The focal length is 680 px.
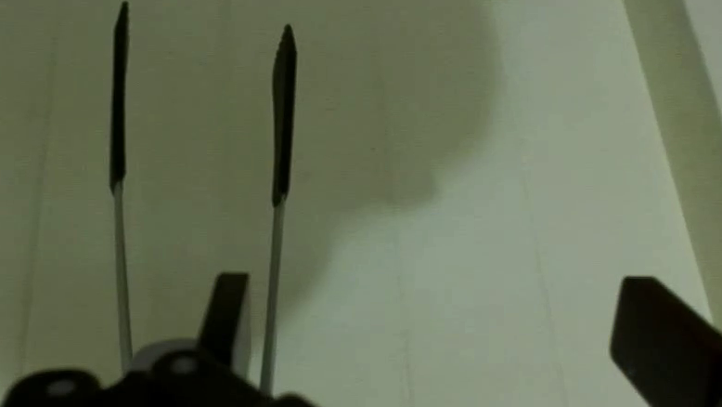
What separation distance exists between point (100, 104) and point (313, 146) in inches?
4.20

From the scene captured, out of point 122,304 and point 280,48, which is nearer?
point 122,304

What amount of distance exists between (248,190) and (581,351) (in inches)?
7.25

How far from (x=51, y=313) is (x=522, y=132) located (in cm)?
26.4

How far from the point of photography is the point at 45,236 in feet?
0.95

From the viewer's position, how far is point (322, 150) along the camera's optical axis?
0.35 metres

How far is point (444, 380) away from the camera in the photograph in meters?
0.32

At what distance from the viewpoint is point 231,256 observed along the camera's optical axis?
1.025ft

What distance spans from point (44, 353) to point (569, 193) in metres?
0.28

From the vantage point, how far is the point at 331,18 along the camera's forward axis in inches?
15.28

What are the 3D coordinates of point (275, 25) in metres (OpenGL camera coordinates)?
(-0.048, 0.098, -0.375)

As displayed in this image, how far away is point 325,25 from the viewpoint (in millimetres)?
385

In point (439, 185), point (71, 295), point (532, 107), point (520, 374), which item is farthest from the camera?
point (532, 107)

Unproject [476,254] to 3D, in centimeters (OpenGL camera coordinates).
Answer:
(5.8, -2.6, -35.2)

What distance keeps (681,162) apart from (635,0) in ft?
0.39

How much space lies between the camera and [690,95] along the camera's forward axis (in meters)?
0.41

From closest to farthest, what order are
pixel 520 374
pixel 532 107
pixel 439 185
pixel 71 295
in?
pixel 71 295 < pixel 520 374 < pixel 439 185 < pixel 532 107

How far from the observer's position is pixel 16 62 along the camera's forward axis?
32.0cm

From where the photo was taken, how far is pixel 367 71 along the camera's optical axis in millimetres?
379

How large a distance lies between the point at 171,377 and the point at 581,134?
13.49 inches

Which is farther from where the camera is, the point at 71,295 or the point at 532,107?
the point at 532,107

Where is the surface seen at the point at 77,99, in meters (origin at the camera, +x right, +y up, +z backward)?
(-0.138, 0.050, -0.321)

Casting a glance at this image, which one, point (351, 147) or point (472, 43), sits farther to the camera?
point (472, 43)
